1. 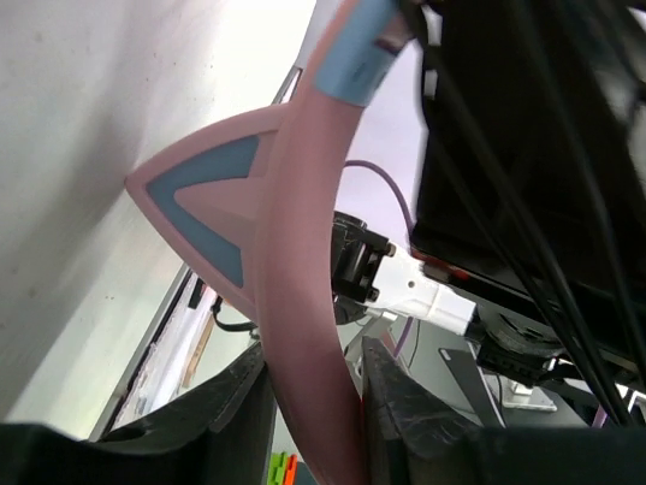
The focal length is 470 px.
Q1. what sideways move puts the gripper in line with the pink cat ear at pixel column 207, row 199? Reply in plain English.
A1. For the pink cat ear at pixel column 207, row 199: 0.029 metres left.

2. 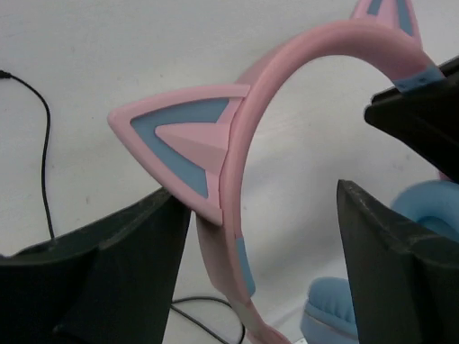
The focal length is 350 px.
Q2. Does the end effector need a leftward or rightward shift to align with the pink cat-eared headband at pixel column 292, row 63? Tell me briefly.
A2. Right, that's it.

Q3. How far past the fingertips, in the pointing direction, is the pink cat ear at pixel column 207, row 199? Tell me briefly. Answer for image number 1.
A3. The pink cat ear at pixel column 207, row 199: 0.017 metres.

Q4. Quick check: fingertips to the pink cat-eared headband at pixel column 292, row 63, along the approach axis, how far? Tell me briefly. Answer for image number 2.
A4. 0.032 metres.

